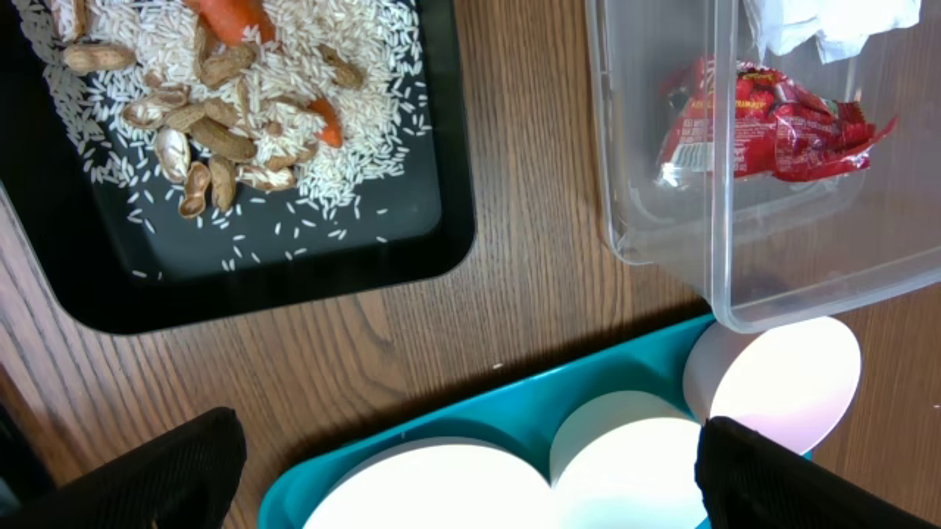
how far to strafe and how far to raise or lower to aim at the small red wrapper
Answer: right 192 mm and up 20 mm
To center the white napkin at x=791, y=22 on the gripper's axis, what sideways and vertical motion is required?
Answer: right 161 mm and up 78 mm
Quick one: depth of the white napkin?
Answer: approx. 238 mm
Along the direction of approach, how far does the small red wrapper lie ahead of the tips?
Answer: approx. 209 mm
The black tray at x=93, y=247, relative to the gripper: left side or right side?
Answer: left
how much further does the gripper need to advance to be level with the black tray
Answer: approx. 133 mm
